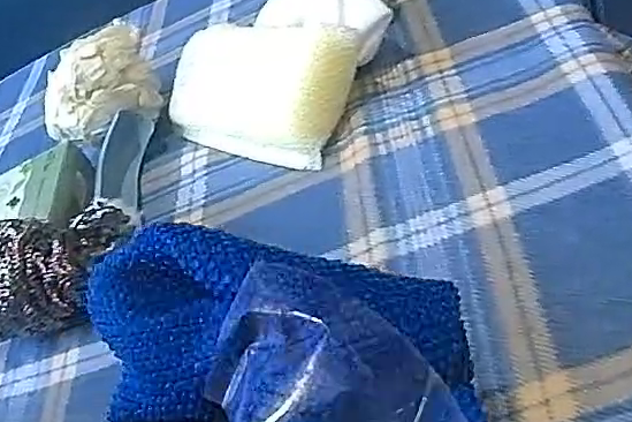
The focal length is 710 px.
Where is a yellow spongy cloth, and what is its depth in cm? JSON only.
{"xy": [253, 92], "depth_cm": 26.2}
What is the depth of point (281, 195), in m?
0.248
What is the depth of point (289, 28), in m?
0.264
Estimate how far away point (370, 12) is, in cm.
25.9
